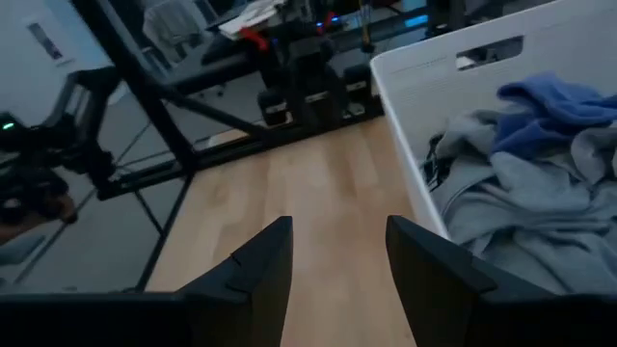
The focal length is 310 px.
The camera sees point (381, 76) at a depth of 39.3 cm.
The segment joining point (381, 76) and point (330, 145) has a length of 31.0 cm.
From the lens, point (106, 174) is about 80.4 cm away.
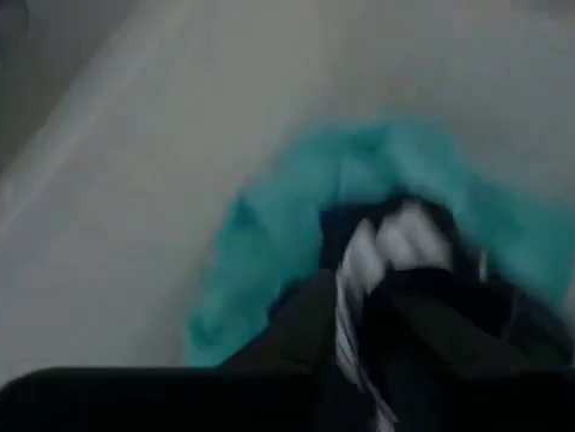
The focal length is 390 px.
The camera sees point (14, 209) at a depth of 17.5 cm.
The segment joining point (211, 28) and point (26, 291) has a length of 16.2 cm.
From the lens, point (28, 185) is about 17.6 cm away.
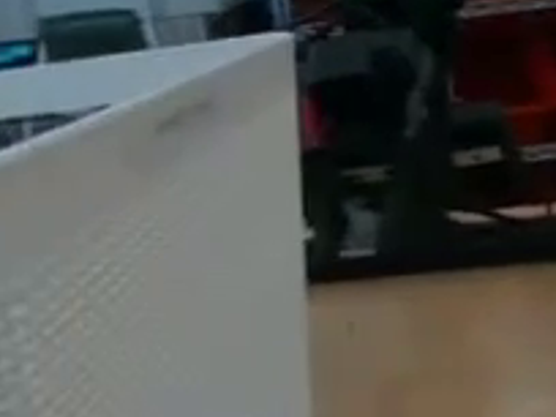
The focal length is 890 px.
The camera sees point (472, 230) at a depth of 75.3 cm.
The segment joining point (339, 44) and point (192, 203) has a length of 30.7 cm.
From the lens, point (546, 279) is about 68.0 cm away.
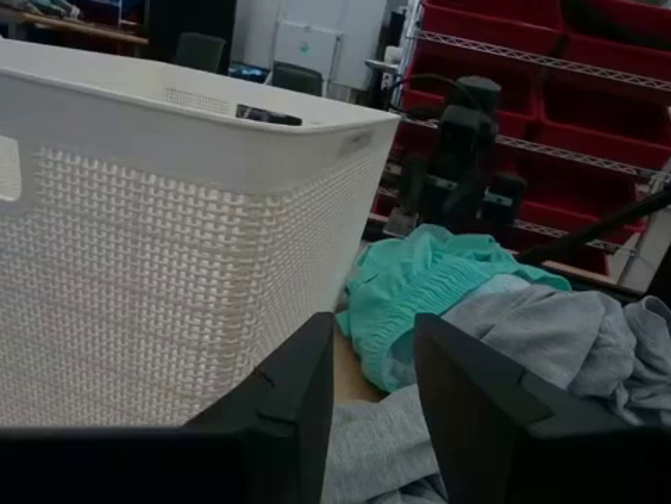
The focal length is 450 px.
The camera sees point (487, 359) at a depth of 7.9 cm.
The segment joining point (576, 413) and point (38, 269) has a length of 20.5 cm.
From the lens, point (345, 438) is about 25.4 cm away.
